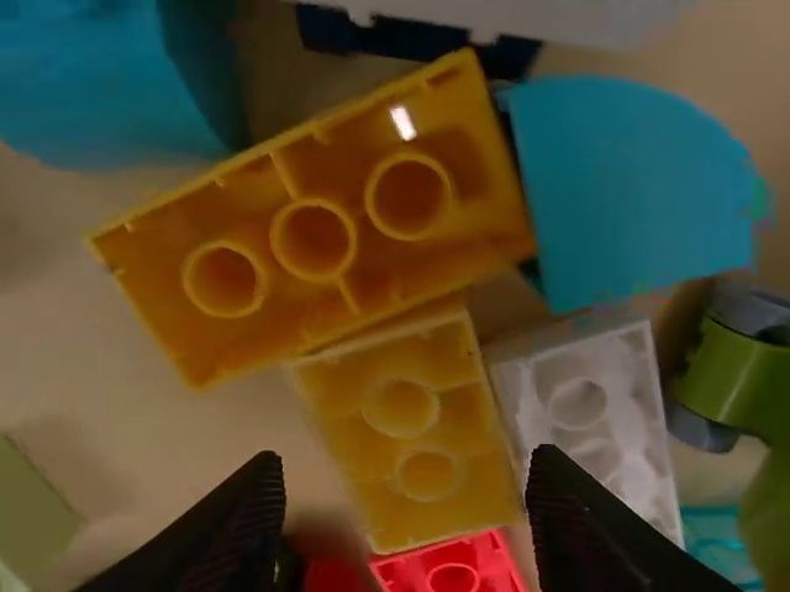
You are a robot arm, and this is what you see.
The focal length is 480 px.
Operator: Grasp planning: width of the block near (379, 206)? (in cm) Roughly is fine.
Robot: 3
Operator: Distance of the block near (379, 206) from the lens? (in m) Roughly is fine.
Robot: 0.08
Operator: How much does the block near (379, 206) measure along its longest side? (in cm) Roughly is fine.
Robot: 7
